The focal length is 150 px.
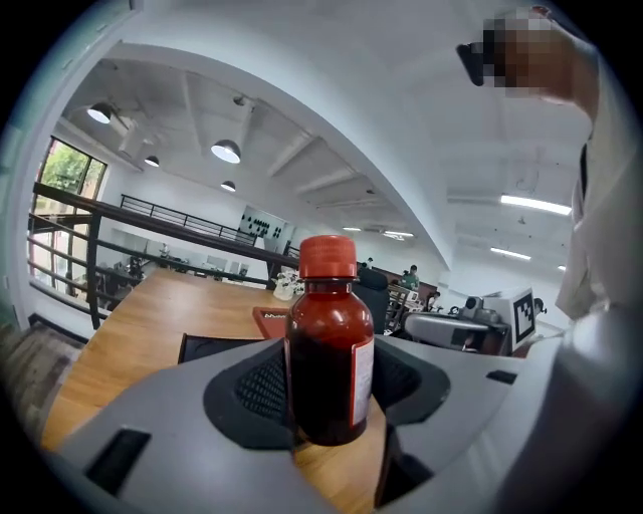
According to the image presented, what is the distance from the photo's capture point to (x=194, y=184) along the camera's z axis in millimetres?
4725

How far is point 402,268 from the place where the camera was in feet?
19.214

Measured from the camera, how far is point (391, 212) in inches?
198.13

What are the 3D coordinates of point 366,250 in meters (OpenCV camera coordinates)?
(2.050, -0.426, 7.123)

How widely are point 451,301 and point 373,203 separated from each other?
4.465m

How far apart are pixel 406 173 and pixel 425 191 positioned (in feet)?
2.466

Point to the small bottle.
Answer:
[329, 362]

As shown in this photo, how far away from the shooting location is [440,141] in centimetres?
185.6

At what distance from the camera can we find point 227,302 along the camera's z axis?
0.589 m

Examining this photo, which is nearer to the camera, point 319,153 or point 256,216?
point 319,153

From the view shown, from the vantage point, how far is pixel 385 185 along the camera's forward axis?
65.93 inches

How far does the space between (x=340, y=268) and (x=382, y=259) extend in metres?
6.937

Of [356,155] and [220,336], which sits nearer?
[220,336]

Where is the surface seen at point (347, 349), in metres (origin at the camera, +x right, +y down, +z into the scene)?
(0.013, 0.050, 0.076)

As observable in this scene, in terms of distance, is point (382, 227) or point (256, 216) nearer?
point (382, 227)

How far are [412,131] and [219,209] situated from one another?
6994mm

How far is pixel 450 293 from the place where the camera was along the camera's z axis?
14.429 feet

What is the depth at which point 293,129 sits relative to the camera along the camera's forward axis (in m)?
2.921
